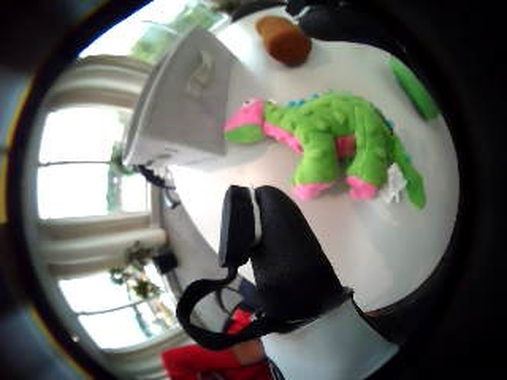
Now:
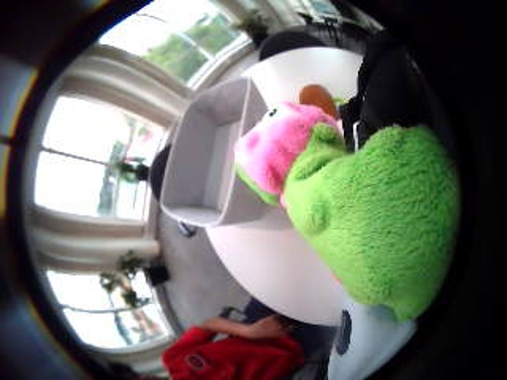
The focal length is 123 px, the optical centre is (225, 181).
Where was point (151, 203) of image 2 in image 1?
[152, 192]
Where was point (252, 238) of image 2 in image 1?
[214, 186]
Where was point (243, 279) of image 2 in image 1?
[211, 245]
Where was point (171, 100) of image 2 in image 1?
hidden
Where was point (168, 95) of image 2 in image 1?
hidden
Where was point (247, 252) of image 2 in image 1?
[211, 207]
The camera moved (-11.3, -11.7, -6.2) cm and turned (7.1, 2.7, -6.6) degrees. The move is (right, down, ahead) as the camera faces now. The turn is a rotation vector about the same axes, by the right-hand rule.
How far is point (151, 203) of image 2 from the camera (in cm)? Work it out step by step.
Match in image 1: (152, 192)
Lens distortion: too large to triangulate
Depth by eye ≈ 212.3 cm
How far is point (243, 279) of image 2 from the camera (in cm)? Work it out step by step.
Match in image 1: (211, 245)
Lens distortion: too large to triangulate
Depth by eye ≈ 29.6 cm
